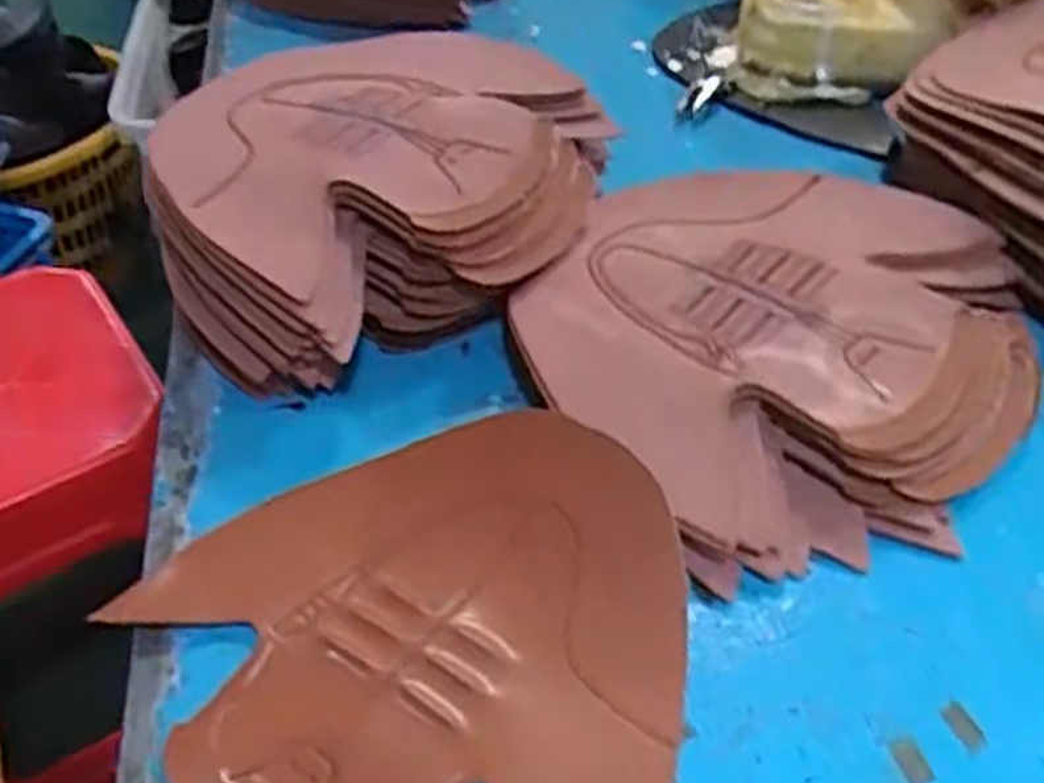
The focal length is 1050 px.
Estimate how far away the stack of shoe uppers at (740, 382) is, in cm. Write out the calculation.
Opposite edges: (528, 369), (1040, 369)
Real size: about 19.5 cm
Size in the image = 1040 - 528 = 512 px
Distance from the camera = focal length * real size / size in the image = 1050 * 19.5 / 512 = 40.0 cm
